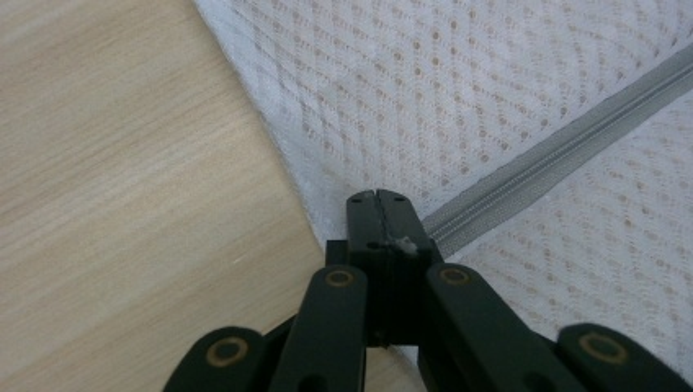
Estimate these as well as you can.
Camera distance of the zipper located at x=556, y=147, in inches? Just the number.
5.0
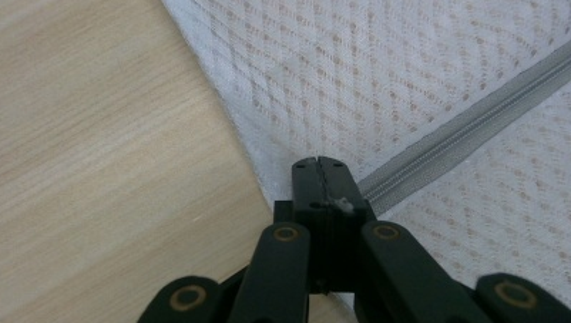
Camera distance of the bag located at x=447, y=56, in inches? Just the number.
4.9
